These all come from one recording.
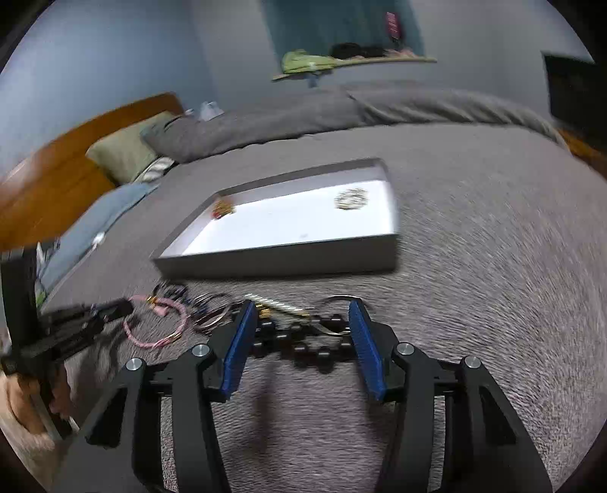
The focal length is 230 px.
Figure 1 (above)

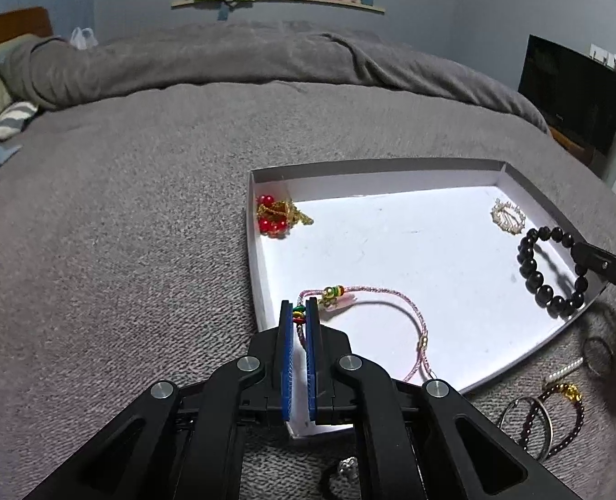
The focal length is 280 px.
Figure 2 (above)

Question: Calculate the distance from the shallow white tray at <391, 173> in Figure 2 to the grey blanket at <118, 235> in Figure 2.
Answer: Measured in 3D, the distance from the shallow white tray at <391, 173> in Figure 2 to the grey blanket at <118, 235> in Figure 2 is 243 mm.

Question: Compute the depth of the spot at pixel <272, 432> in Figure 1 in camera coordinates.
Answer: From where the picture was taken, the spot at pixel <272, 432> in Figure 1 is about 109 mm away.

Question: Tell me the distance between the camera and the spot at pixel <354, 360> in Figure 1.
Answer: Seen from the camera, the spot at pixel <354, 360> in Figure 1 lies at a depth of 130 mm.

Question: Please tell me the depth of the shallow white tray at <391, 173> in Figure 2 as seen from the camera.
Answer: The camera sees the shallow white tray at <391, 173> in Figure 2 at a depth of 241 mm.

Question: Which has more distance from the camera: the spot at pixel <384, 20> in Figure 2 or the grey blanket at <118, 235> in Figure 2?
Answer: Checking the grey blanket at <118, 235> in Figure 2 against the spot at pixel <384, 20> in Figure 2, the farther from the camera turns out to be the spot at pixel <384, 20> in Figure 2.

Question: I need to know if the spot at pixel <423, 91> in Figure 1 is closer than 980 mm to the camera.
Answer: Yes

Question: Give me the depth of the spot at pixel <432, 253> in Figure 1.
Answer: The spot at pixel <432, 253> in Figure 1 sits 183 mm from the camera.

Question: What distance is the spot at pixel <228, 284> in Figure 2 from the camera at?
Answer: The estimated depth of the spot at pixel <228, 284> in Figure 2 from the camera is 171 mm.

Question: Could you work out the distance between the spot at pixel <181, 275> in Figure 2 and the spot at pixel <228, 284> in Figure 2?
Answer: A string stretched from the spot at pixel <181, 275> in Figure 2 to the spot at pixel <228, 284> in Figure 2 would measure 34 mm.

